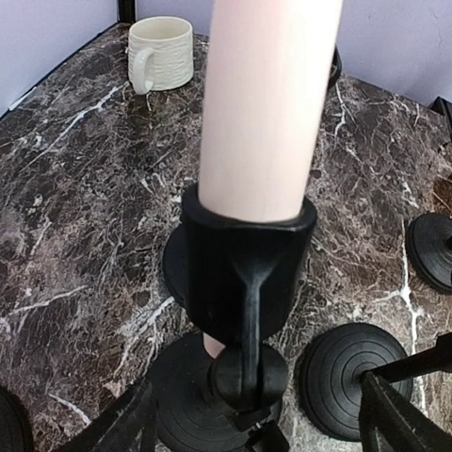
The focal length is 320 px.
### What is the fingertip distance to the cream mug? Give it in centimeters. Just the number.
42.7

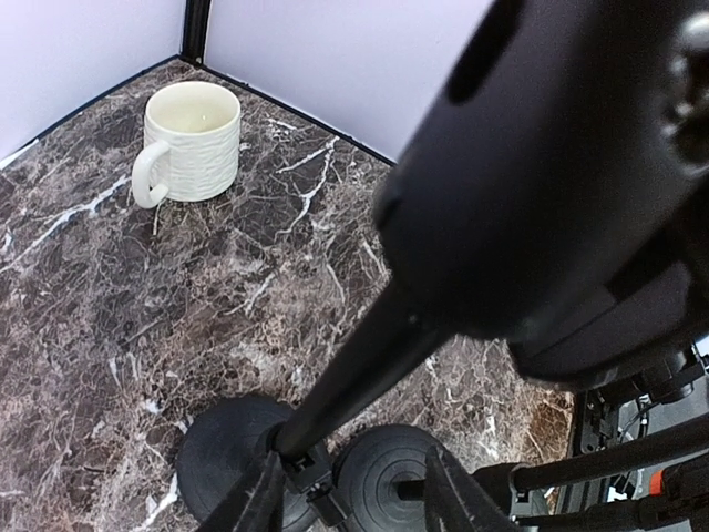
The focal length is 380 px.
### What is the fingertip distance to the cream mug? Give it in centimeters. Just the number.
30.0

